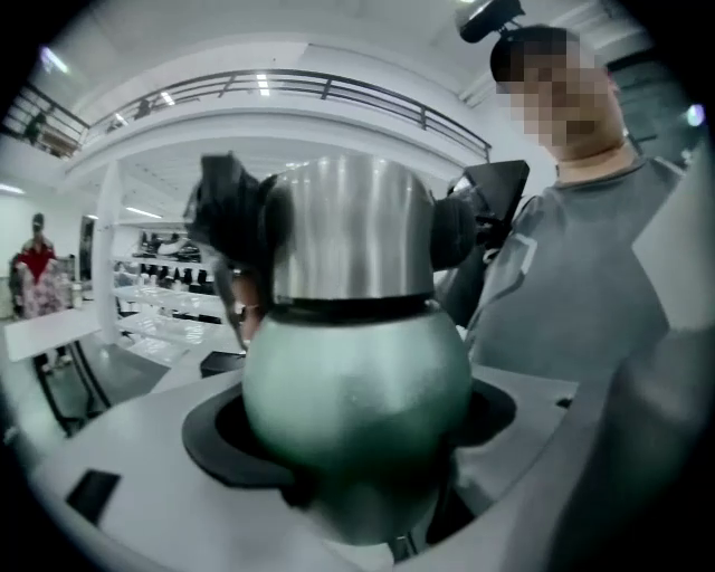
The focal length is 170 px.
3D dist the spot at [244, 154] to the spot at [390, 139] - 6.1 feet
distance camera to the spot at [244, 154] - 5.4 feet
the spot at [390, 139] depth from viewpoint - 4.4 feet
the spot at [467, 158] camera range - 4.7 feet
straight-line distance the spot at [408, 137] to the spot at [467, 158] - 2.5 feet
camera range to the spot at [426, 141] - 4.4 feet
